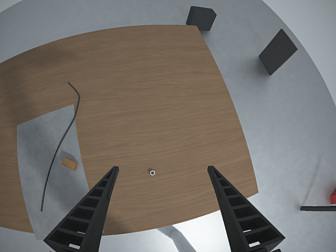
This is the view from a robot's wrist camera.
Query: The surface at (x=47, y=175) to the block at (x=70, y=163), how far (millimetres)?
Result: 96 mm
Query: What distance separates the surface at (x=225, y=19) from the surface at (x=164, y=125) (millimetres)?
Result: 2612 mm
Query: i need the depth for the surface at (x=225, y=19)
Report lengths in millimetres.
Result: 2071 mm
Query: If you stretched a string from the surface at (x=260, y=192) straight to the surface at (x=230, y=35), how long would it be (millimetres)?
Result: 2097 mm
